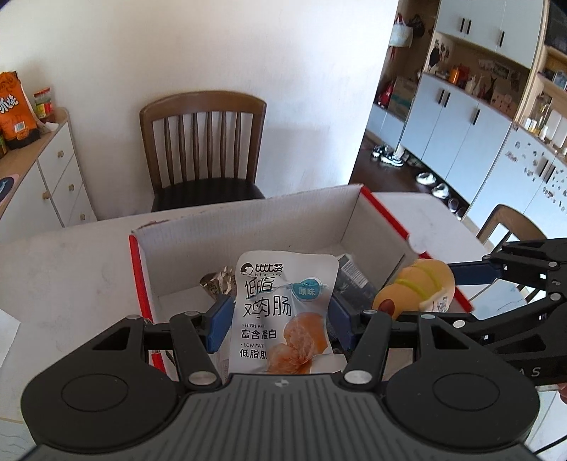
**How far is the surface at (186, 273) from where the picture was taken? No need to be exact. Don't use digits.**
twenty-nine centimetres

**Tell me the distance from the viewpoint to the surface at (403, 31). No need to be exact. Don't use digits.**
one hundred ninety-one centimetres

**Depth-wise, the surface at (436, 280) or the surface at (439, 112): which comes first?**
the surface at (436, 280)

**If you measured from the camera, how much farther would the surface at (480, 298) be than the surface at (256, 317)? No need to be exact. Don't use digits.**
twenty-one centimetres

**How far back from the lens is the surface at (307, 226)? No need to be exact. Don't use digits.**
thirty-three centimetres

